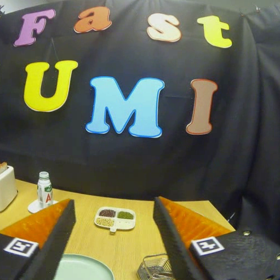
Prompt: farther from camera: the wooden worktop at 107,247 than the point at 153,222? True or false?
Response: false

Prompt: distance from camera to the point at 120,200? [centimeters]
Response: 85.3 centimeters, roughly.

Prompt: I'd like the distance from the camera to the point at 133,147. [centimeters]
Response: Looks like 84.6 centimeters.

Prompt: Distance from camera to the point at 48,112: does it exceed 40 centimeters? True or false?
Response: true

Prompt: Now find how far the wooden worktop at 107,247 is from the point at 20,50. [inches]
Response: Just about 49.3 inches.

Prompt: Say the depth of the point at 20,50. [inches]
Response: Roughly 31.1 inches from the viewpoint.

